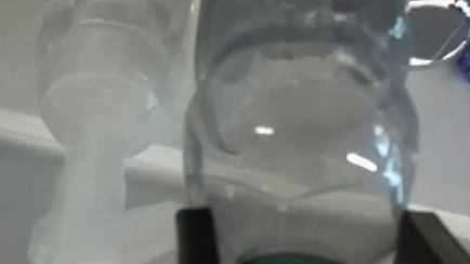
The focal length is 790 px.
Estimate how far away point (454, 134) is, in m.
0.350
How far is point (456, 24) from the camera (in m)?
0.305
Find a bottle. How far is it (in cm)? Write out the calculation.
Location: (302, 111)
Opposite edges: (195, 92), (405, 92)
Size in the image = 405 - 195 = 210 px
Physical size ≈ 4.6 cm
Depth = focal length * physical size / size in the image = 790 * 4.6 / 210 = 17.3 cm
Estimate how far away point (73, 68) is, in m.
0.225
